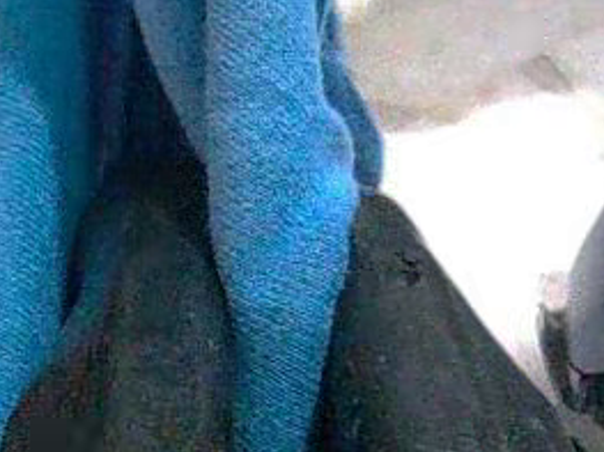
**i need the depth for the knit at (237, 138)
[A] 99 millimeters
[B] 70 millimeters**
[B]

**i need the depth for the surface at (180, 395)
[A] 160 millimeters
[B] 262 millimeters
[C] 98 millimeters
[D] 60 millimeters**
[D]

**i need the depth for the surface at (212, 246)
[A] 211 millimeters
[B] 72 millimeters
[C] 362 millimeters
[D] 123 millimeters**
[B]

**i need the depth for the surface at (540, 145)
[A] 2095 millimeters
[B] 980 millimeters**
[B]

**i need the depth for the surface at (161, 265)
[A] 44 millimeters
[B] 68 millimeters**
[B]

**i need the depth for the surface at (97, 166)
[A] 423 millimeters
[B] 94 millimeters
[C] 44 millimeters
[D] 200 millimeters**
[B]

